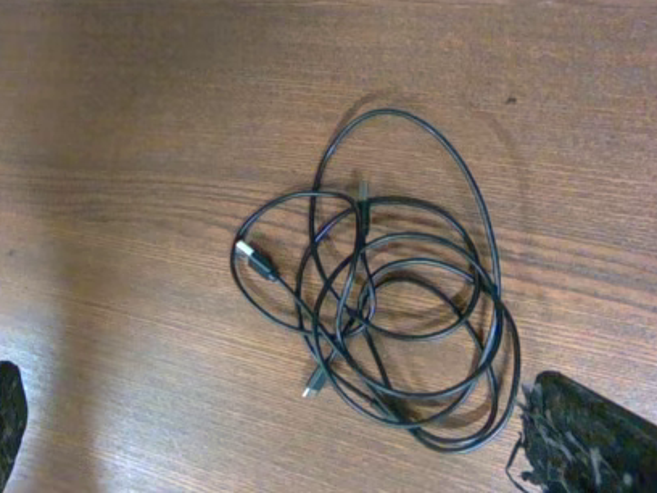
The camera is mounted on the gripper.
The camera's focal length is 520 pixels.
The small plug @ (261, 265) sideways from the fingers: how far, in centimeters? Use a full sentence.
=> The horizontal offset in the image from the tool tip to the small plug @ (261, 265) is 1.4 cm to the left.
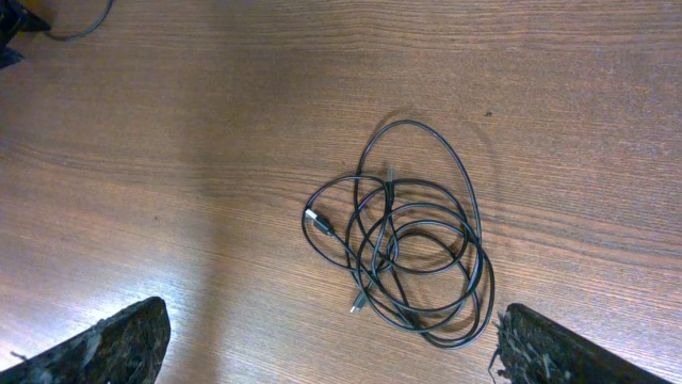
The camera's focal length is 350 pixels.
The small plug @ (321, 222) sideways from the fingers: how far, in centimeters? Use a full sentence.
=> The horizontal offset in the image from the tool tip to the small plug @ (321, 222) is 1.8 cm to the left.
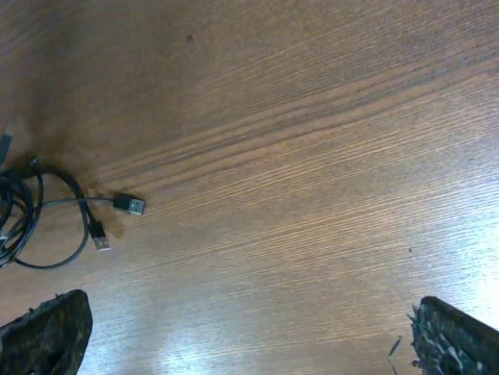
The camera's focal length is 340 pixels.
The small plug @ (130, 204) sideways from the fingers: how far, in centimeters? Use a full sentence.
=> The horizontal offset in the image from the tool tip to the small plug @ (130, 204) is 11.9 cm to the left.
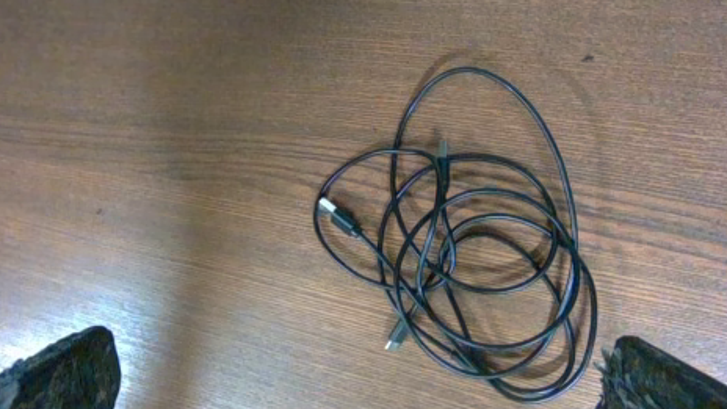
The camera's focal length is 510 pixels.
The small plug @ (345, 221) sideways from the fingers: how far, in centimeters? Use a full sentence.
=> The horizontal offset in the image from the tool tip to the small plug @ (345, 221) is 1.6 cm to the left.
